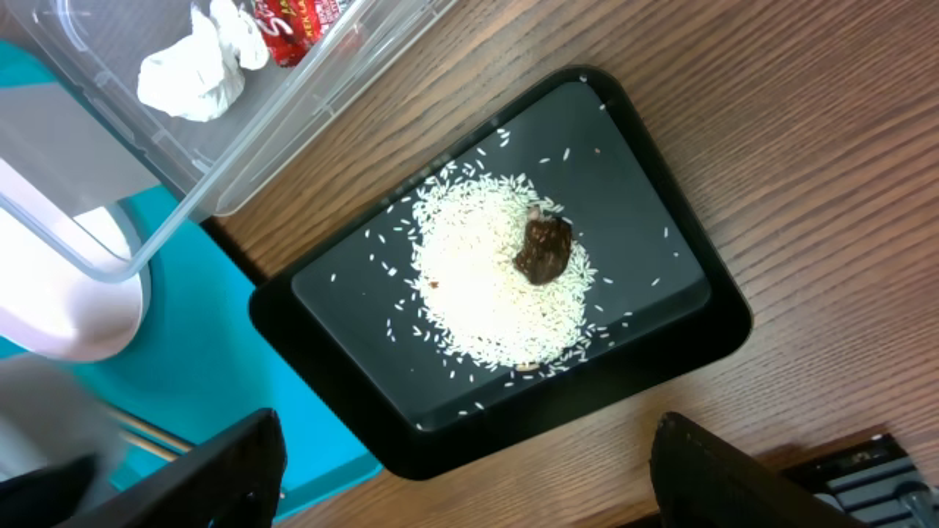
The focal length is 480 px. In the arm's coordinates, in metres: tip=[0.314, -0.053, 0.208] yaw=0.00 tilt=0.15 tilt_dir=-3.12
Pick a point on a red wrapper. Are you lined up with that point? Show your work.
Red wrapper: at (295, 21)
Spot straight below the gripper: (520, 173)
Offset right in the picture: about -0.122 m
Offset up in the picture: about 0.083 m
Picture right, in the arm's axes = (cos(yaw), sin(yaw)) = (cos(0.00), sin(0.00)) = (1.000, 0.000)
Picture up, in the arm's axes = (-sin(yaw), cos(yaw)) = (0.000, 1.000)
Move = offset right * picture right + offset up * picture up = -0.122 * (1.000, 0.000) + 0.083 * (0.000, 1.000) = (-0.122, 0.083) m
Goal = tip + move = (0.314, -0.053) + (-0.122, 0.083) = (0.192, 0.030) m
Distance to move = sqrt((-0.122)^2 + 0.083^2) = 0.148 m
Lined up (within 0.02 m)? 0.148 >= 0.02, so no
